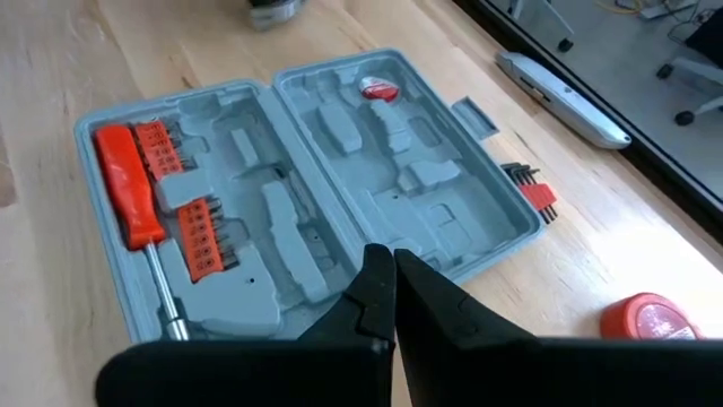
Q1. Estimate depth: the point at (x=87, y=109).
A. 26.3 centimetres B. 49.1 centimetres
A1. A. 26.3 centimetres

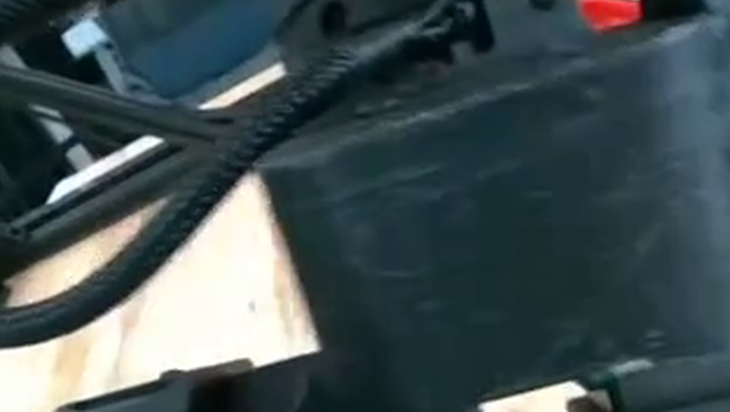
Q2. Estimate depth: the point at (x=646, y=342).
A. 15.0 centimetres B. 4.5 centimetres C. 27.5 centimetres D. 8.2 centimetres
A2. D. 8.2 centimetres

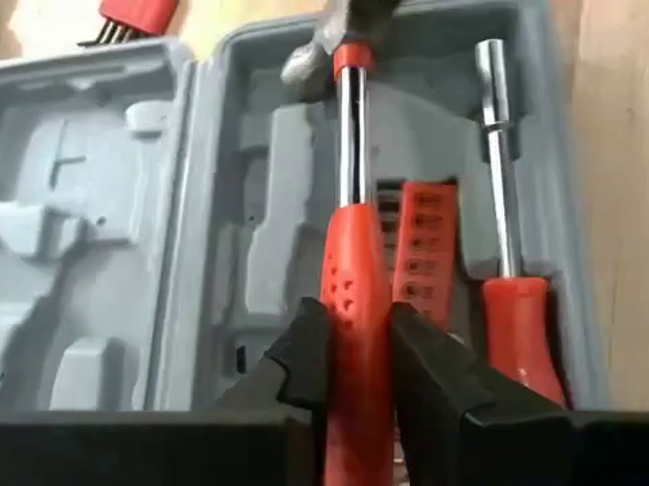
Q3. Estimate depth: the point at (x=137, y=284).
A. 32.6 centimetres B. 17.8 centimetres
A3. B. 17.8 centimetres

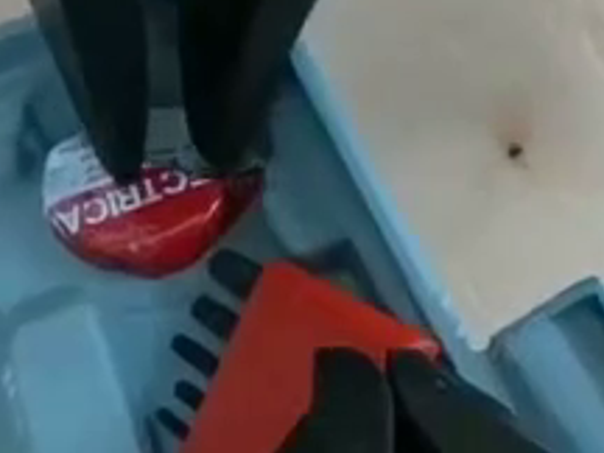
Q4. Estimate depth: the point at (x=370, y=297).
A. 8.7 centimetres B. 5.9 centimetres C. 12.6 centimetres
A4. C. 12.6 centimetres

